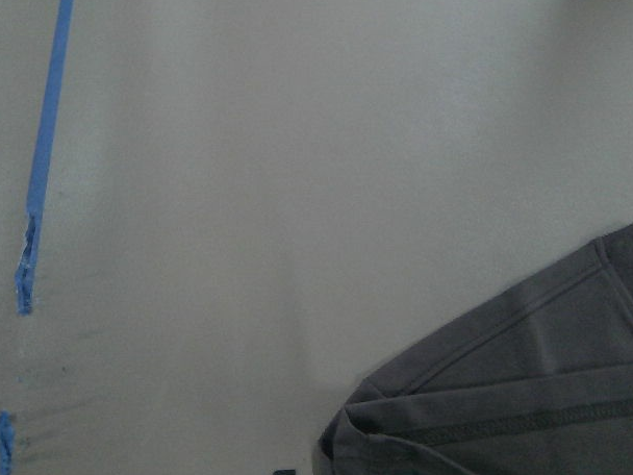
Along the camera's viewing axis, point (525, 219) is 25.3 centimeters out.
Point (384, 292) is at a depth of 24.0 centimeters.
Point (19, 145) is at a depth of 28.0 centimeters.
